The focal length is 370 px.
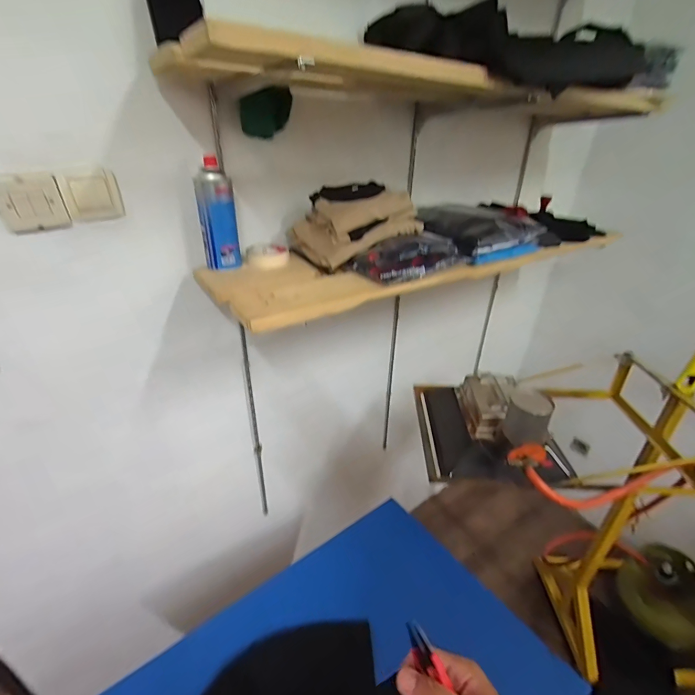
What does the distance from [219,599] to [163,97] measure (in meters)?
1.38

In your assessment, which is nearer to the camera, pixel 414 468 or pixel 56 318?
pixel 56 318

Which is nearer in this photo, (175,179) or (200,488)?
(175,179)

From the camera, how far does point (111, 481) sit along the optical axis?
95.8 centimetres

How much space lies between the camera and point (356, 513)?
142.4 cm

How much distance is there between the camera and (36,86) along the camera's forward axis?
0.51 metres

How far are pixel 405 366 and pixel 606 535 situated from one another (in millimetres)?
830

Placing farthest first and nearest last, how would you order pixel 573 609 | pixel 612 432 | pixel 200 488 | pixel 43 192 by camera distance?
pixel 612 432 > pixel 573 609 > pixel 200 488 > pixel 43 192

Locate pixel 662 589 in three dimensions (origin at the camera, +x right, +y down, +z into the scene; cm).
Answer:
(102.5, 78.8, 122.2)

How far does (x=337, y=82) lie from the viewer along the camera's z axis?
566mm

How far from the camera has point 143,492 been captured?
1037 millimetres

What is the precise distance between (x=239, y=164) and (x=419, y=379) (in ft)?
3.04

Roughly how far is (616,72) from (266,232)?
2.751ft

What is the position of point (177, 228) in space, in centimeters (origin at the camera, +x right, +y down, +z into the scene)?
(-32.3, -22.5, 70.4)

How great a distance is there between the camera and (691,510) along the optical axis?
1.36 metres

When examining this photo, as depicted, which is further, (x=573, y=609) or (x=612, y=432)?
(x=612, y=432)

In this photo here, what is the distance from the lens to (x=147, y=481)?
1.02m

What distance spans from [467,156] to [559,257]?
0.51 metres

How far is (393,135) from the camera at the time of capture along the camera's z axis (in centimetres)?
89.2

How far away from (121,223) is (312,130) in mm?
400

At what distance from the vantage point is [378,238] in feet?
2.43

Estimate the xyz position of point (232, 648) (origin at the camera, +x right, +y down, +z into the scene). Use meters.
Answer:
(-0.227, 0.596, 0.736)

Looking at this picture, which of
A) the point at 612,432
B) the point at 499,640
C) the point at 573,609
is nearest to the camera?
the point at 499,640
